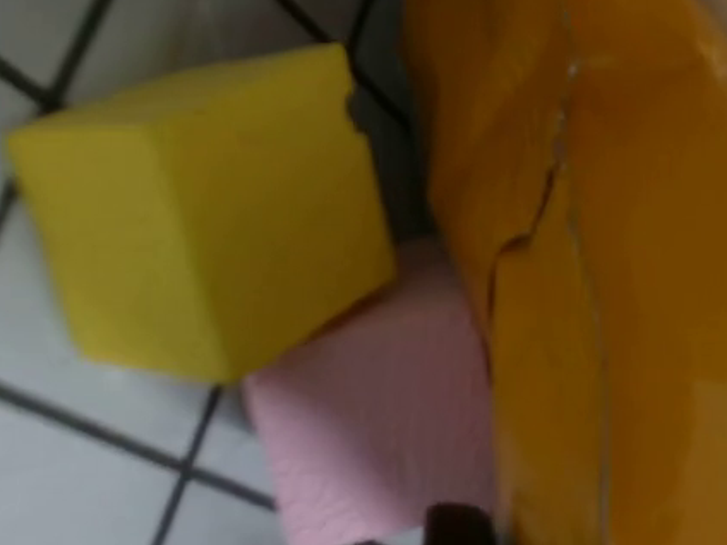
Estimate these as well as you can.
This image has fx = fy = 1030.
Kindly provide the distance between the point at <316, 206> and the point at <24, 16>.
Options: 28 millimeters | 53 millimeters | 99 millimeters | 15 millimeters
53 millimeters
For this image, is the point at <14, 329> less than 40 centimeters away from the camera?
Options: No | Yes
Yes
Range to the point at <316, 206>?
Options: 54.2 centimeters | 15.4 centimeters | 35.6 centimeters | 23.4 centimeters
15.4 centimeters
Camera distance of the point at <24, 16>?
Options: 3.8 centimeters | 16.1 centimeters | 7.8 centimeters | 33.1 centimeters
16.1 centimeters
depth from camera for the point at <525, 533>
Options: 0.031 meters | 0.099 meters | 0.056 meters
0.099 meters
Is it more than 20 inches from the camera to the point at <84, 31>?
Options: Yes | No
No
